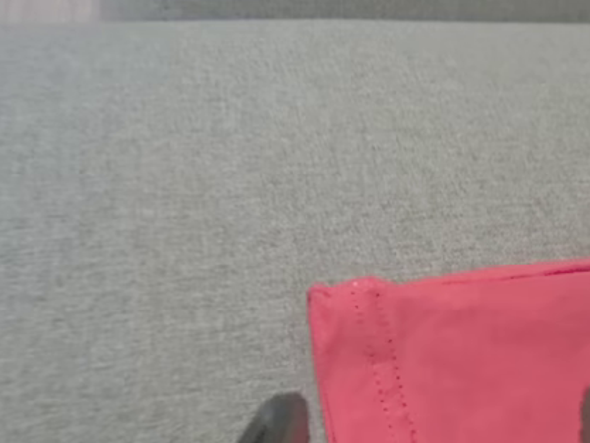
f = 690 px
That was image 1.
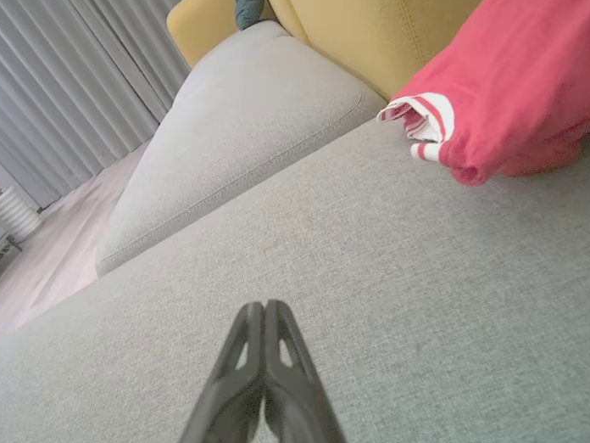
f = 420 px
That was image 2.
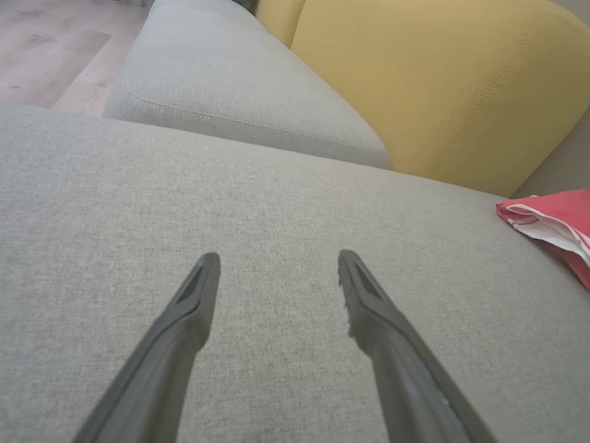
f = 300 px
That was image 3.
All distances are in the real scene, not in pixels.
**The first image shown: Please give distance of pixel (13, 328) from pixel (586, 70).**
approx. 0.220 m

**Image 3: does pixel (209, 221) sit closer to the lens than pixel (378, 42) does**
yes

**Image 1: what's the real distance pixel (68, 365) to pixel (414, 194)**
approx. 0.104 m

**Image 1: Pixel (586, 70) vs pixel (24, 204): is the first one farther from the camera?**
yes

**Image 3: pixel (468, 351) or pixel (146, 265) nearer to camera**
pixel (146, 265)

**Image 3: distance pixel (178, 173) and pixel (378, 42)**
approx. 0.802 m

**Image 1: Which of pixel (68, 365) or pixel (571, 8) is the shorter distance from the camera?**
pixel (68, 365)

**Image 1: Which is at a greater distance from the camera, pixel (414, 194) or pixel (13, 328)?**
pixel (414, 194)

